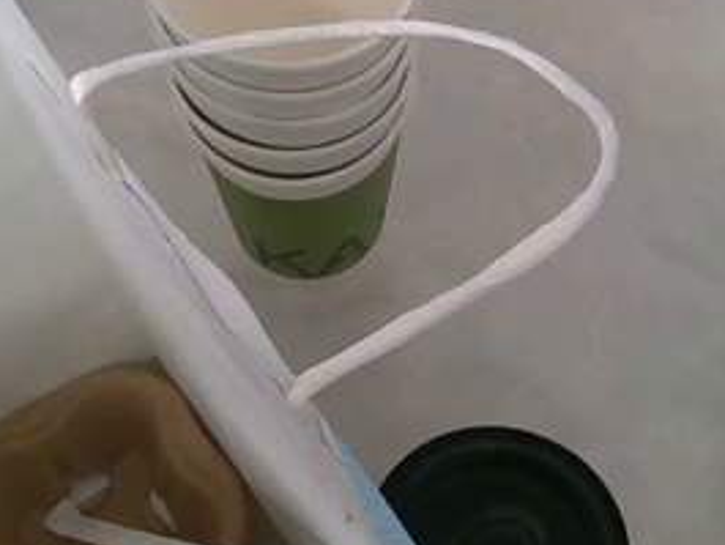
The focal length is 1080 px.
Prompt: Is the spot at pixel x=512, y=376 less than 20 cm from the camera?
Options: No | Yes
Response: No

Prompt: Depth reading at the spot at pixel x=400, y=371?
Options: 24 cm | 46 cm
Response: 46 cm

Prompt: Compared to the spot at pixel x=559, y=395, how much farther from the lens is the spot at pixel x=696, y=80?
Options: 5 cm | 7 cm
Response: 7 cm

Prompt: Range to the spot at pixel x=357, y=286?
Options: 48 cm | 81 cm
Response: 48 cm

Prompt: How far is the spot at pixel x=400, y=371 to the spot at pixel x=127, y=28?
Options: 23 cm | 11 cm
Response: 23 cm

